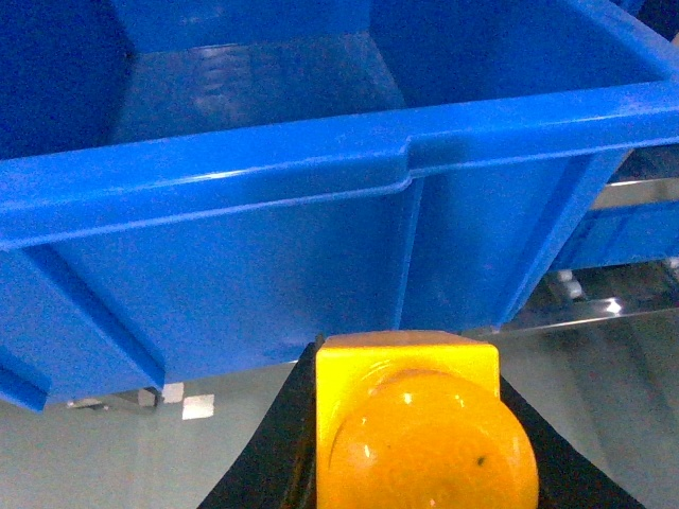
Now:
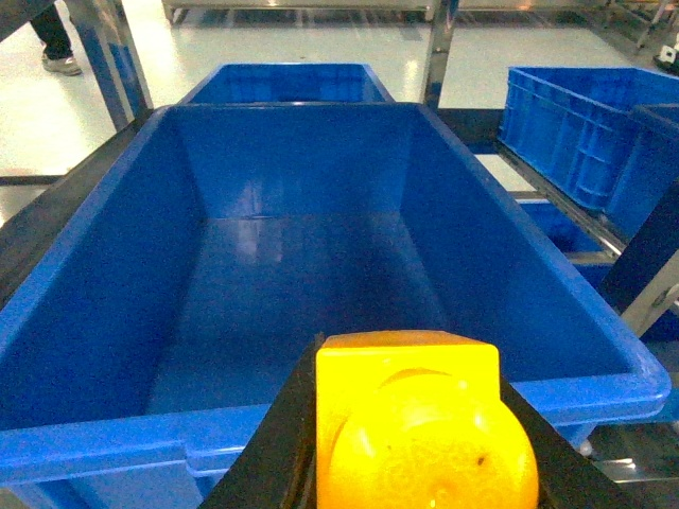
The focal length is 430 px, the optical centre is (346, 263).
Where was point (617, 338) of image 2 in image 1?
[641, 46]
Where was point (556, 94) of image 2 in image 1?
out of view
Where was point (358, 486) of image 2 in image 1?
moved
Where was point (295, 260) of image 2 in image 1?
[242, 89]
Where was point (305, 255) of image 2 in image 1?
[254, 83]
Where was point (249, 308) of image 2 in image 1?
hidden
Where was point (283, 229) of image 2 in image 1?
[227, 58]
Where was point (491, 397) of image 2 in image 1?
on the gripper
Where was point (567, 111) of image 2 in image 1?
out of view
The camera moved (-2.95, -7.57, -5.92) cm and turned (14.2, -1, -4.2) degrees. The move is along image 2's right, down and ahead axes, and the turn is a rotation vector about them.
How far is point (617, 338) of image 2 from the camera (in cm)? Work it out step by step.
In image 1: (641, 46)
Lens distortion: small
Without the rotation = (641, 46) rotated by (-14.2, 1, 4.2) degrees = (638, 185)
Disparity in y = 185 - 338 = -153 px
Pixels from centre = 185 - 263 = -78 px
Depth = (focal length * move down - pixels from centre * move ahead) / disparity = (430 * (-7.57) - (-78) * (-5.92)) / (-153) = (-3255.1 - 461.76) / (-153) = -3716.86 / (-153) = 24.3 cm
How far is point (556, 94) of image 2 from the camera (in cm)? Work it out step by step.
In image 1: out of view, so can't triangulate
Estimated depth ~ 79.0 cm
